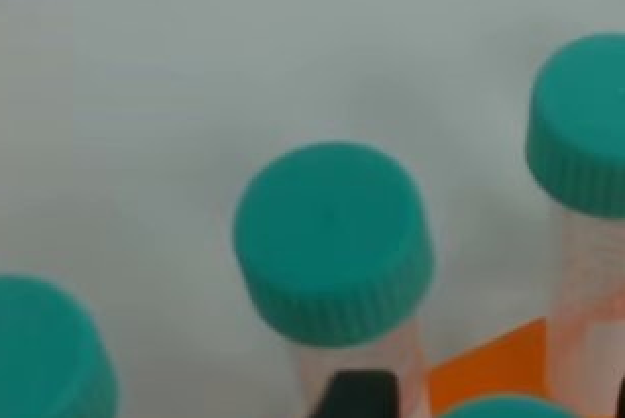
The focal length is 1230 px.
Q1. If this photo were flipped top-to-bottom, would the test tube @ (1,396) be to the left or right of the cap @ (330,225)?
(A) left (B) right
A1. A

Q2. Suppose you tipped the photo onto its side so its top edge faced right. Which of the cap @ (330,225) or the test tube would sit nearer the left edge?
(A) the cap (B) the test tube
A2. B

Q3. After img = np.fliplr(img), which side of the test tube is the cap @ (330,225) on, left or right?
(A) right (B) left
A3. B

